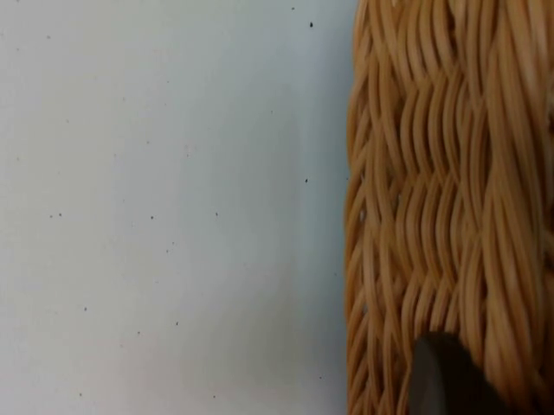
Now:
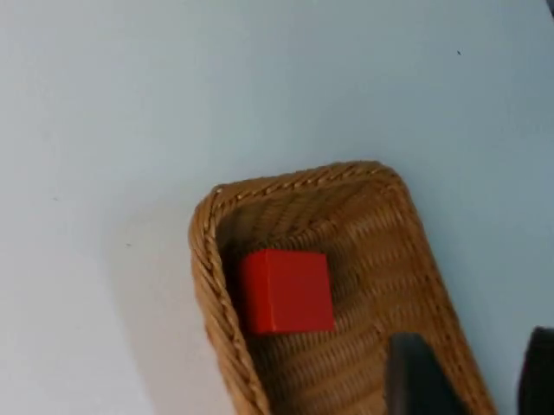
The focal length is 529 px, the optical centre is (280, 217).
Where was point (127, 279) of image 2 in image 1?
out of view
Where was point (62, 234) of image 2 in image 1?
out of view
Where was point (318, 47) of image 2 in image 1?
out of view
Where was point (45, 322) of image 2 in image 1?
out of view
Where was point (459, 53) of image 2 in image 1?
out of view
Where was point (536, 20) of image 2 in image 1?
out of view
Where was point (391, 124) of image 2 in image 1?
out of view
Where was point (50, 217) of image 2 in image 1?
out of view
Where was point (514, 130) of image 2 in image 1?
out of view
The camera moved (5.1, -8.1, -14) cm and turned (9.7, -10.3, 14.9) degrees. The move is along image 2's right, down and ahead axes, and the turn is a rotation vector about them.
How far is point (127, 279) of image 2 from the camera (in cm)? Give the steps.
Match in image 1: out of view, so can't triangulate
Depth by eye ≈ 34.1 cm
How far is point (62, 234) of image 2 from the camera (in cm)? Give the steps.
Match in image 1: out of view, so can't triangulate
Depth by eye ≈ 32.8 cm
